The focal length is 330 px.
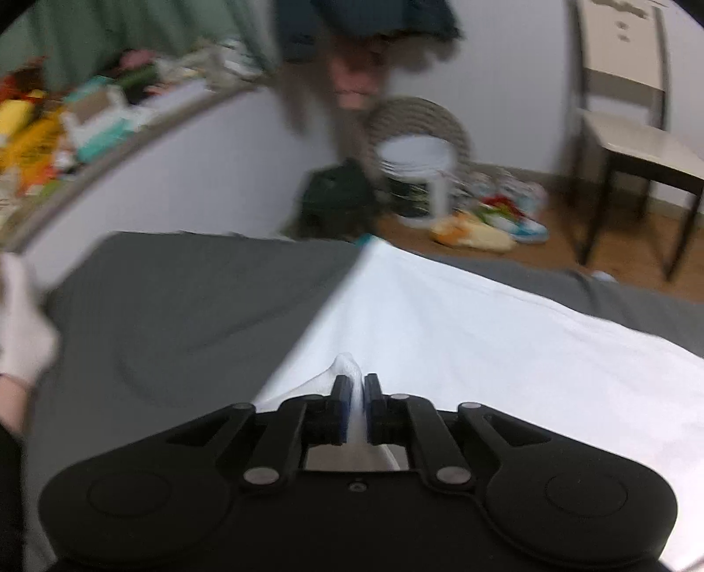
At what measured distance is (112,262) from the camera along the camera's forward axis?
0.431 metres

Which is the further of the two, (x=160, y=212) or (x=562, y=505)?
(x=160, y=212)

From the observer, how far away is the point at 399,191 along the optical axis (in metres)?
1.024

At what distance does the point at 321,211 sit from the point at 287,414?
89.7 cm

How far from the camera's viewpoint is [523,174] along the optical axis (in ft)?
3.856

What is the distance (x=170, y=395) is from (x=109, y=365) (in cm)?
11.7

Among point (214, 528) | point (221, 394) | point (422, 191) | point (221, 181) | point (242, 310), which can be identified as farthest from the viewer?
point (422, 191)

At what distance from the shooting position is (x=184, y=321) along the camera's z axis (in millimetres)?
292

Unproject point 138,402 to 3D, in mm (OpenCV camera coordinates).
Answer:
(-198, 86, 235)

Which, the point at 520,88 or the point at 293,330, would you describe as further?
the point at 520,88

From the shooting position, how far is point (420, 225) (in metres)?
1.082

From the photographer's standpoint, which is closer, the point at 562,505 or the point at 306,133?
the point at 562,505

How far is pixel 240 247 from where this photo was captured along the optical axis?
1.163 ft

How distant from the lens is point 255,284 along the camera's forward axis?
0.994ft

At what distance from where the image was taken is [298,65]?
0.968 m

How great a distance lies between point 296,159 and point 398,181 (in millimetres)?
415

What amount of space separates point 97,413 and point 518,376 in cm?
36.6

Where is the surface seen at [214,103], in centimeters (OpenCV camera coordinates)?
(-40.7, -57.0, 72.3)

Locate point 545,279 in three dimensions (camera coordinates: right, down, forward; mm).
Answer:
(153, -23, 239)

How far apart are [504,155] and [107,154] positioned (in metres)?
1.358

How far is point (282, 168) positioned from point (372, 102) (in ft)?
1.679

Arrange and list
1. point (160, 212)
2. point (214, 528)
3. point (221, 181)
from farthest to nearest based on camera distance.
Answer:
point (221, 181)
point (160, 212)
point (214, 528)

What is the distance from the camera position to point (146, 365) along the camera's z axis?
0.862 feet
